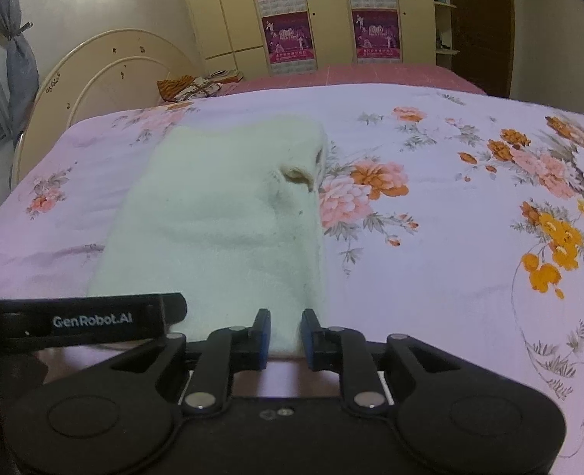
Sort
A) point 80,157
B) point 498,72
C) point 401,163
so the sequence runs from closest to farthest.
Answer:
point 401,163 < point 80,157 < point 498,72

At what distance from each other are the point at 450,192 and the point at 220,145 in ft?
0.782

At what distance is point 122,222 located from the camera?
22.2 cm

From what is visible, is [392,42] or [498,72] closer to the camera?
[392,42]

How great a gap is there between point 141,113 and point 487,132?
0.647m

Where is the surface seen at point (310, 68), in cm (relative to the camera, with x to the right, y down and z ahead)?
(16.5, -148.5, 220.0)

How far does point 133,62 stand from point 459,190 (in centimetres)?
176.5

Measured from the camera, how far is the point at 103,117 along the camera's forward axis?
53.8 cm

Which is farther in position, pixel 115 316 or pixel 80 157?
pixel 80 157

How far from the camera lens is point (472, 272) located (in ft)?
0.573

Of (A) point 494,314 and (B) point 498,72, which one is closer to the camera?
(A) point 494,314

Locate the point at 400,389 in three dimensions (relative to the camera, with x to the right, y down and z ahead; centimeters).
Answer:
(3.2, 4.3, 7.0)

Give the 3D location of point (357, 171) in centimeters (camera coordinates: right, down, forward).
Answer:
(6.7, -6.8, 28.5)

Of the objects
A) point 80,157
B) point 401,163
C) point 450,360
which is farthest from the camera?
point 80,157

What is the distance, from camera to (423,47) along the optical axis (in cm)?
191.5

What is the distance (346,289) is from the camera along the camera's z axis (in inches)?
7.22

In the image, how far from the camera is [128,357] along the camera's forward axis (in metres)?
0.072

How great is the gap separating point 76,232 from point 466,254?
16.02 inches

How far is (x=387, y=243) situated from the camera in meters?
0.207

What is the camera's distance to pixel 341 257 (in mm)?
203

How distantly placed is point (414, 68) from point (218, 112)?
1.713 metres

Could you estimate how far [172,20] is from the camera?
1.581 m

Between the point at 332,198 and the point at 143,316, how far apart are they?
0.609 ft
